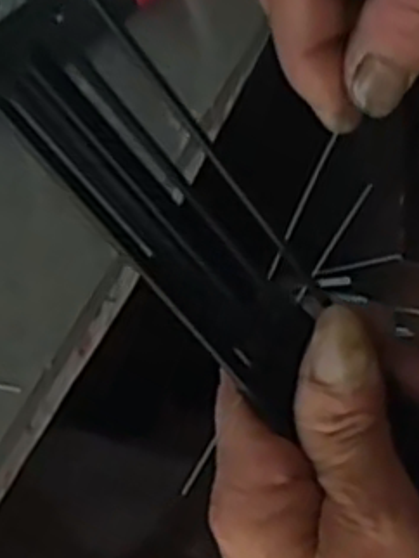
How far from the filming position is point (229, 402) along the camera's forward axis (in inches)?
10.37

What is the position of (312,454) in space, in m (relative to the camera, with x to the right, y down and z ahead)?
(0.026, 0.045, 0.257)

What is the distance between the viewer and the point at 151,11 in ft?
1.539

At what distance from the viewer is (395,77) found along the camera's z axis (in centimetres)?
25.6

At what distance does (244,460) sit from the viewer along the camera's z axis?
0.255 metres

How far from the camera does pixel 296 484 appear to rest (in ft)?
0.828

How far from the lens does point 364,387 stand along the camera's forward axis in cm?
25.7

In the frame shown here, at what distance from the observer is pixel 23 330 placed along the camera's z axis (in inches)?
15.27

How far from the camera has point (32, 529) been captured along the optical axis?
75.0 cm

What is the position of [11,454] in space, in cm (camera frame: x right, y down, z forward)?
(-7.2, 6.4, 37.1)

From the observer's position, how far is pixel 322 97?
262 mm

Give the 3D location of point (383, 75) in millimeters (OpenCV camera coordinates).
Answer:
(43, -50, 256)
